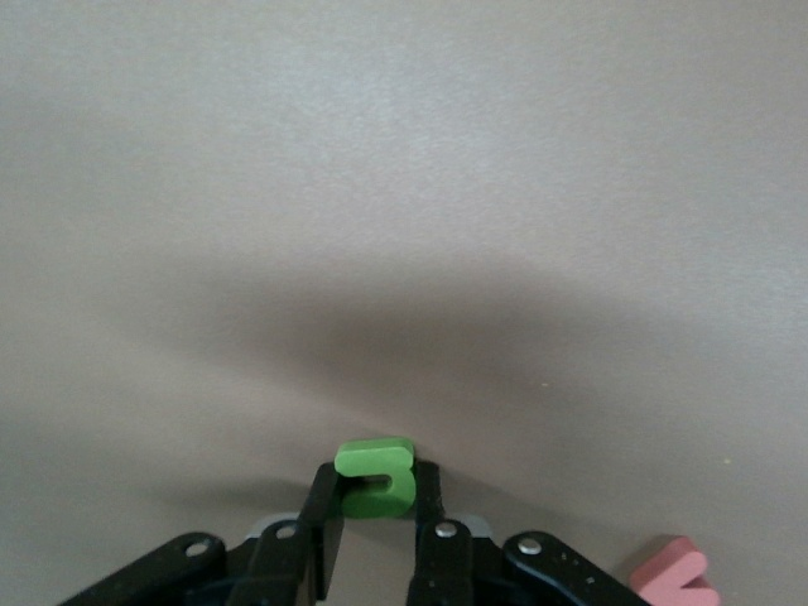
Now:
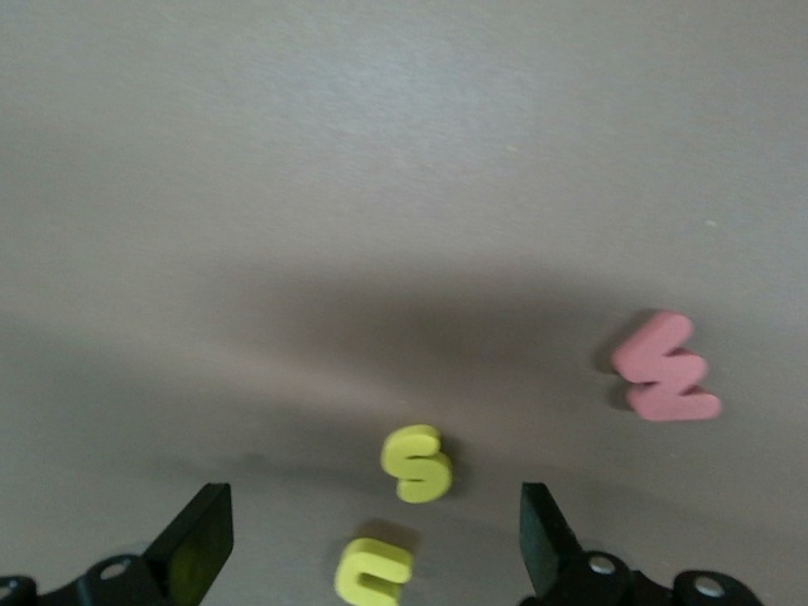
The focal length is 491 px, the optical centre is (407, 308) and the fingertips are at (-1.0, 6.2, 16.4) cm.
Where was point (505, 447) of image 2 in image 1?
out of view
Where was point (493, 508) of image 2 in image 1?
out of view
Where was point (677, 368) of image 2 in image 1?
[692, 600]
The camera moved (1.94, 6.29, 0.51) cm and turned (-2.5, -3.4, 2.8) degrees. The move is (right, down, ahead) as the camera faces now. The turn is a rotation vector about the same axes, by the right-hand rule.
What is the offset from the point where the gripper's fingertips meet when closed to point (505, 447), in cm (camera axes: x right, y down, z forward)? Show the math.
Match in image 1: out of view, so can't triangulate
Depth ~ 16.7 cm
Right of the camera = (x - centre x) * depth / focal length = (505 - 407) * 16.7 / 491 = 3.3 cm
Down from the camera = (y - centre y) * depth / focal length = (447 - 308) * 16.7 / 491 = 4.7 cm
From the fingertips = (right, down, depth) - fingertips = (3.3, 4.7, 16.7) - (-1.0, 6.2, 16.4) = (4.3, -1.5, 0.3) cm
Would closing now pinch that exact spot? maybe
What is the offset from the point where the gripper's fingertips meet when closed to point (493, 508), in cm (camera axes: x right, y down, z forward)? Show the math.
Match in image 1: out of view, so can't triangulate
Depth ~ 17.2 cm
Right of the camera = (x - centre x) * depth / focal length = (493 - 407) * 17.2 / 491 = 3.0 cm
Down from the camera = (y - centre y) * depth / focal length = (508 - 308) * 17.2 / 491 = 7.0 cm
From the fingertips = (right, down, depth) - fingertips = (3.0, 7.0, 17.2) - (-1.0, 6.2, 16.4) = (4.0, 0.8, 0.8) cm
Would closing now pinch that exact spot? maybe
